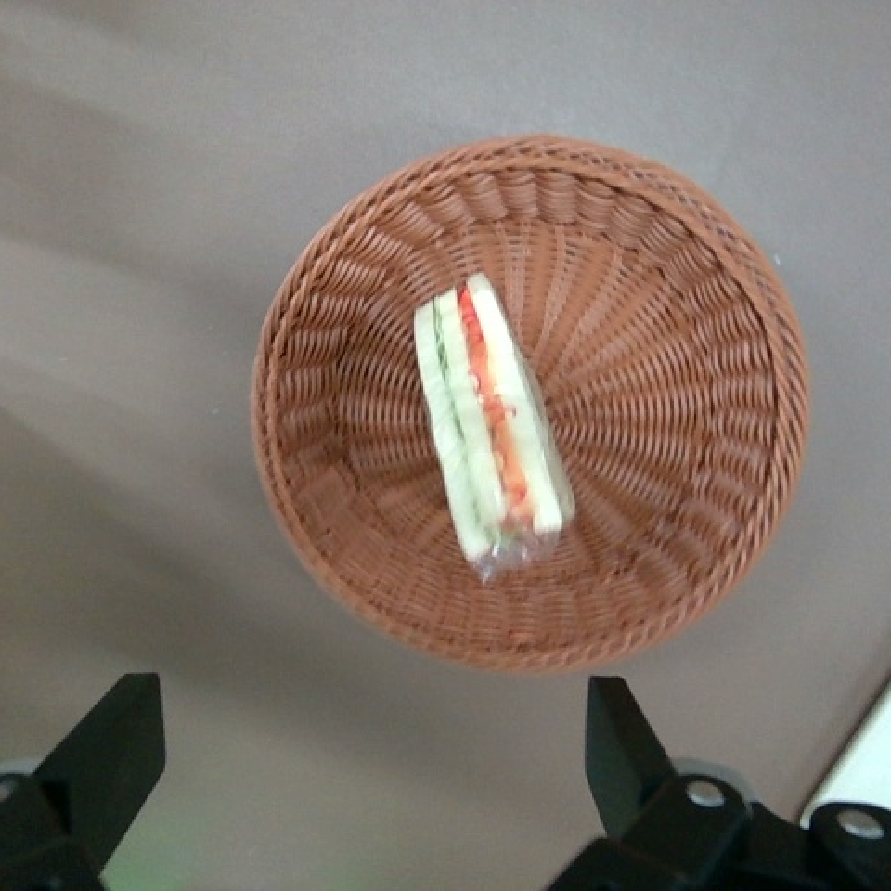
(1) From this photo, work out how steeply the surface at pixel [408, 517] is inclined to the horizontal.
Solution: around 2°
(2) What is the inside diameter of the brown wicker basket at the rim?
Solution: around 0.275 m
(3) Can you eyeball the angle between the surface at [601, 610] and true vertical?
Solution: around 35°
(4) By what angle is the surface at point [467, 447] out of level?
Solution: around 45°
